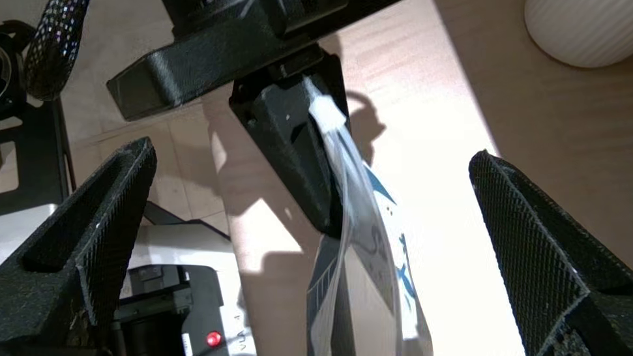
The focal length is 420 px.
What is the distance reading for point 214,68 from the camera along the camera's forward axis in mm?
119

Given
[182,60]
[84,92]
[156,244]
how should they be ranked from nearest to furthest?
[182,60], [156,244], [84,92]

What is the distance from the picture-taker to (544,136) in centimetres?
33.1

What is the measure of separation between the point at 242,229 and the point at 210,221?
2.779ft

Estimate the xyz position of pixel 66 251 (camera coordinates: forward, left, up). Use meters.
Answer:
(0.076, 0.048, -0.014)

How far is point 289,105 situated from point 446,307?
0.20 metres

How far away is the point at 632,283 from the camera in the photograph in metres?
0.08

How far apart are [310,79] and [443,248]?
19.3cm

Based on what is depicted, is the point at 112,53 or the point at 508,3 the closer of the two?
the point at 508,3

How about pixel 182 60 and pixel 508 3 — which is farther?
pixel 508 3

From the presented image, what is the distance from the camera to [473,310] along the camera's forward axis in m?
0.29

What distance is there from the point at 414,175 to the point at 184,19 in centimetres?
22.3

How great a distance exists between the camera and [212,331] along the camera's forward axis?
799 mm

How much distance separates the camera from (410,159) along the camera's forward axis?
0.33m

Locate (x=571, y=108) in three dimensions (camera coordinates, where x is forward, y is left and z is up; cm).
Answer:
(33.7, -19.3, 5.3)

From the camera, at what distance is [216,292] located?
32.37 inches

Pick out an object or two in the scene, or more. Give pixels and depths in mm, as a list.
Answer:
- white ribbed mug [589, 0]: 291 mm

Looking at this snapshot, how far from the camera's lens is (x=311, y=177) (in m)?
0.17
